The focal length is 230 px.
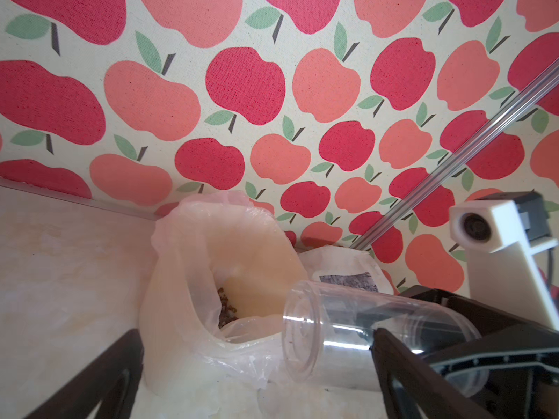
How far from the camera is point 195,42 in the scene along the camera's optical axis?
1.409ft

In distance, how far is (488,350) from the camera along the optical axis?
0.409ft

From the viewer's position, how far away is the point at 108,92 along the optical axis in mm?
431

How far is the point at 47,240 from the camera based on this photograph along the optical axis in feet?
1.394

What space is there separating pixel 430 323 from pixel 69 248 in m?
0.593

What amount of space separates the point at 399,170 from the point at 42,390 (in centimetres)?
97.4

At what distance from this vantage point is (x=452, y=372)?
0.121 metres

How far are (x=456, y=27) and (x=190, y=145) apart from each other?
26.42 inches

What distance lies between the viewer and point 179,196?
0.637 metres

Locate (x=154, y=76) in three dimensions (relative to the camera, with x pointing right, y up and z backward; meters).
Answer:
(-0.251, 0.248, -0.442)

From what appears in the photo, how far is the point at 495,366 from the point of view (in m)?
0.122

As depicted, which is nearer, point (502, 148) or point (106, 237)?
point (106, 237)

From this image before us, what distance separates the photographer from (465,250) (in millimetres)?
177

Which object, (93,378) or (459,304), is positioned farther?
(459,304)

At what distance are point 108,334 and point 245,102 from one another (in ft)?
1.690

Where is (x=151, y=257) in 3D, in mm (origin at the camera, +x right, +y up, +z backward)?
(-307, -108, -534)

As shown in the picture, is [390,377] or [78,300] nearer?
[390,377]

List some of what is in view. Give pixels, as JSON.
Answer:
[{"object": "clear jar", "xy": [362, 333]}]
